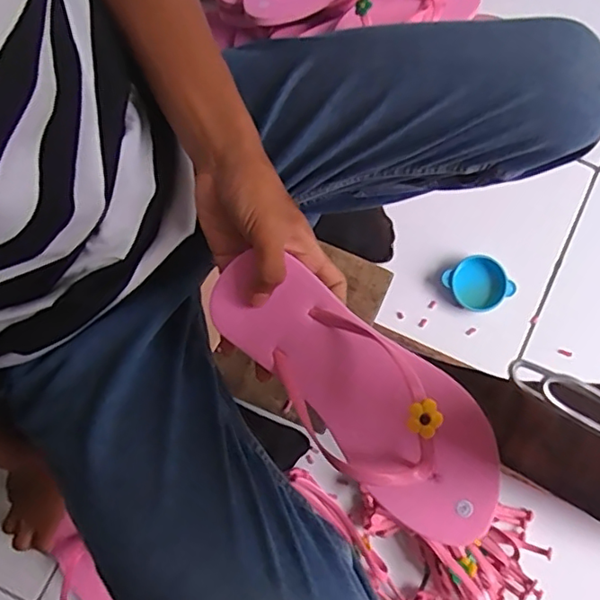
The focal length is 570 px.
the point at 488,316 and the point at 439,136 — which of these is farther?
the point at 488,316

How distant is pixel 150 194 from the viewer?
434 millimetres

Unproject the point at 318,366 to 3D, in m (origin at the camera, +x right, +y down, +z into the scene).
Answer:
(0.013, 0.046, 0.401)

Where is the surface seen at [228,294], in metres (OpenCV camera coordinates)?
(-0.050, -0.005, 0.408)

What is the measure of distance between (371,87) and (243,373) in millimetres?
339

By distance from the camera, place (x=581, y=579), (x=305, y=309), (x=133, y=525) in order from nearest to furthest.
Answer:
(x=133, y=525) < (x=305, y=309) < (x=581, y=579)

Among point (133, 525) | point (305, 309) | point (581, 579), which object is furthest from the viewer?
point (581, 579)

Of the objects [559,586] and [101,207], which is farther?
[559,586]

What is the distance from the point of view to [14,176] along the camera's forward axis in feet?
0.987

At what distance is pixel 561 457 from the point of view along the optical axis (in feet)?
1.118

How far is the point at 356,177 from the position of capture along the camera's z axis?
0.464 m

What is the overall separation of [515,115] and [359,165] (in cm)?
12.3

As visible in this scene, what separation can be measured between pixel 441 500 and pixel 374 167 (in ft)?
0.837

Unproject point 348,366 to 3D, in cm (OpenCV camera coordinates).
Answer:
(3.4, 4.6, 39.8)

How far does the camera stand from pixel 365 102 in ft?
1.380

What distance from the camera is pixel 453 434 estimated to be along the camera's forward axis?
1.294ft

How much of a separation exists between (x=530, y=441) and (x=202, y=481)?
0.227m

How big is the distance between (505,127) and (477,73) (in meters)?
0.043

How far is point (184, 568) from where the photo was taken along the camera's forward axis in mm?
345

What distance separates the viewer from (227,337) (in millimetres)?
408

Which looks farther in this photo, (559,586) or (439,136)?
(559,586)

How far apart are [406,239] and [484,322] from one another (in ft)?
0.480

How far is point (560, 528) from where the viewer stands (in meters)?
0.656
